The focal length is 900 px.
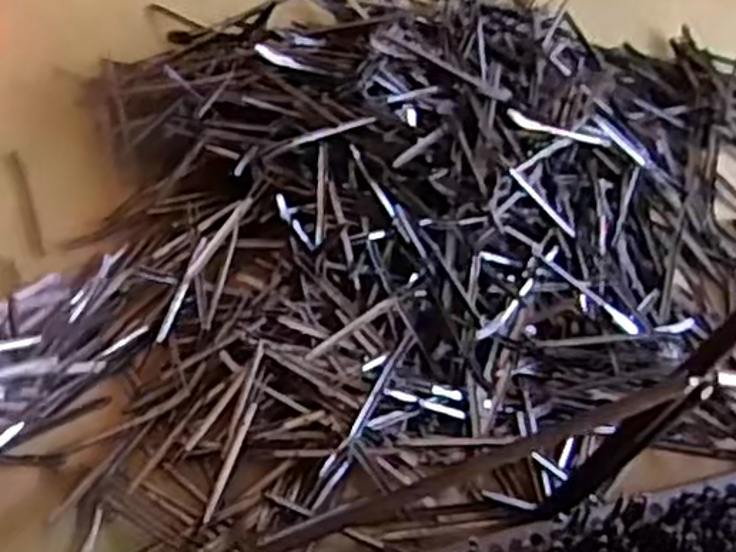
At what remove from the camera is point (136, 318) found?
0.577 metres

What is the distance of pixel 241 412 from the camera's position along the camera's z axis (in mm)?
534

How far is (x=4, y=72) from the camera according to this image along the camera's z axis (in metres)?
0.676

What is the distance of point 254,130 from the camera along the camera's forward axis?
1.946 ft

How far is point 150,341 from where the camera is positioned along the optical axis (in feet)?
1.872

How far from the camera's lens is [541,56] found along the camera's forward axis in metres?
0.673

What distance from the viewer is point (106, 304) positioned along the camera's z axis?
1.909 ft

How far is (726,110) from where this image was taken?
777 millimetres

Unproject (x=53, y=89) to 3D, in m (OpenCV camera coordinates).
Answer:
(-0.249, -0.147, 0.678)

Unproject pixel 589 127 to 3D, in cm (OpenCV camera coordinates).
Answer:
(15.9, -11.0, 68.5)

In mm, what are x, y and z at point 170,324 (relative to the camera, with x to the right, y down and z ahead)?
(-130, 31, 572)

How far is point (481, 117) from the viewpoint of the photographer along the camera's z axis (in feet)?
2.017
